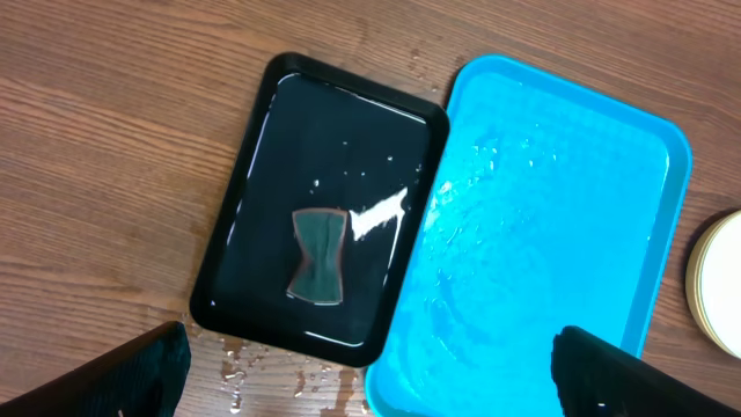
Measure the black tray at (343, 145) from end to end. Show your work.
Real size: about 28.0 cm
Edge pixels: (279, 346), (363, 78)
Apparent size = sqrt((363 - 279)^2 + (346 - 78)^2) = 281 px
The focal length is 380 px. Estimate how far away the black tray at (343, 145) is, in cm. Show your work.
Distance from the camera = focal length * real size / apparent size = 380 * 28.0 / 281 = 37.9 cm
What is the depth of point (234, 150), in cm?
38.1
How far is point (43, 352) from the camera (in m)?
0.355
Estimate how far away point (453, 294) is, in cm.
41.0
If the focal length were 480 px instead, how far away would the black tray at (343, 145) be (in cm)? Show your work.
Distance from the camera = focal length * real size / apparent size = 480 * 28.0 / 281 = 47.8 cm
